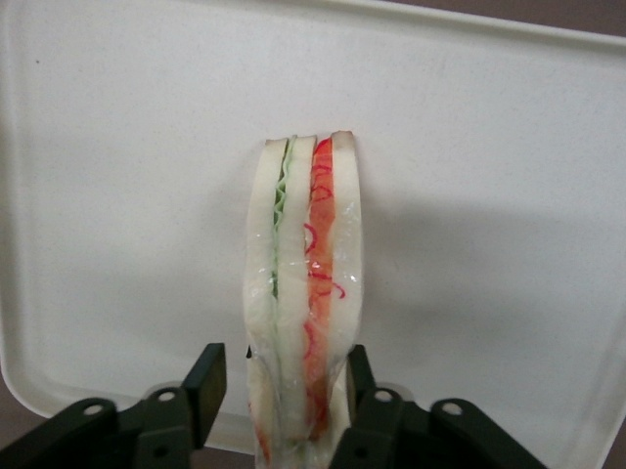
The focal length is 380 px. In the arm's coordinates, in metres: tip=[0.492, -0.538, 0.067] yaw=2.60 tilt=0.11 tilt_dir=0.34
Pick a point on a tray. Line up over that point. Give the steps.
Tray: pixel (142, 106)
Spot straight below the gripper: (287, 360)
Gap right in the picture ~ -0.083 m
Gap up in the picture ~ 0.111 m
Picture right, in the arm's axes = (cos(yaw), sin(yaw)) = (cos(2.60), sin(2.60)) = (-0.857, 0.516)
Picture up, in the arm's axes = (-sin(yaw), cos(yaw)) = (-0.516, -0.857)
Move = gap right * picture right + gap up * picture up = -0.083 * (-0.857, 0.516) + 0.111 * (-0.516, -0.857) = (0.014, -0.138) m
Target = tip + move = (0.492, -0.538) + (0.014, -0.138) = (0.506, -0.676) m
Length of the move = sqrt(0.014**2 + (-0.138)**2) = 0.139 m
Lined up before the move (within 0.02 m)? 0.139 >= 0.02, so no
